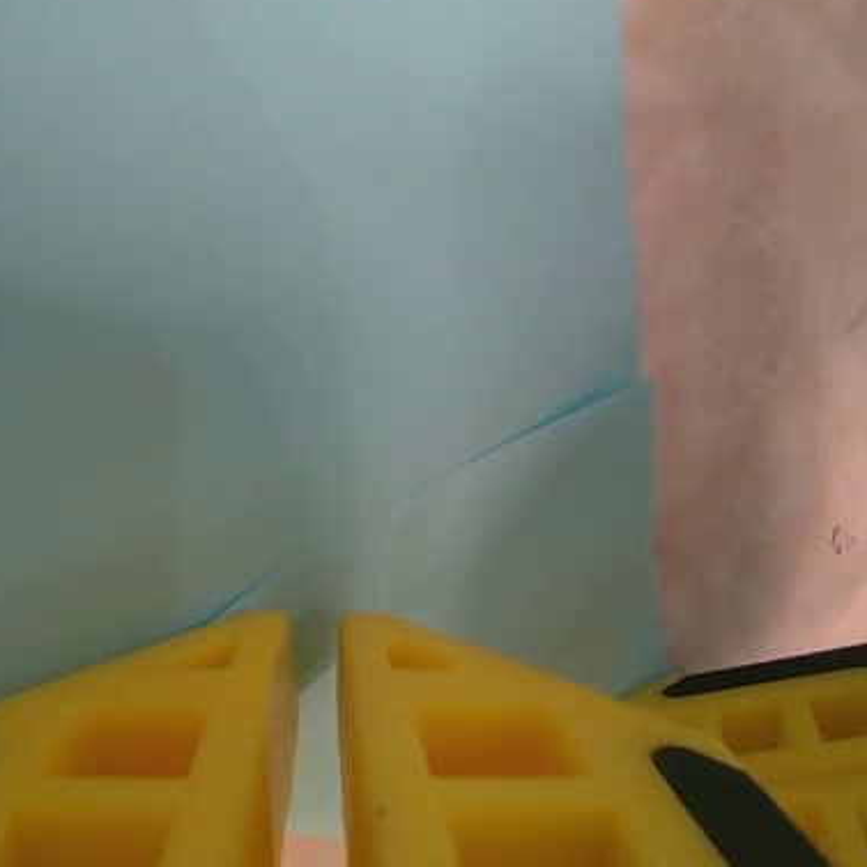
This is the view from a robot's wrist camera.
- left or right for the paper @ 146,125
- Left.
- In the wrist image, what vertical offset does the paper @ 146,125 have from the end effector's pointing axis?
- Up by 2.1 in.
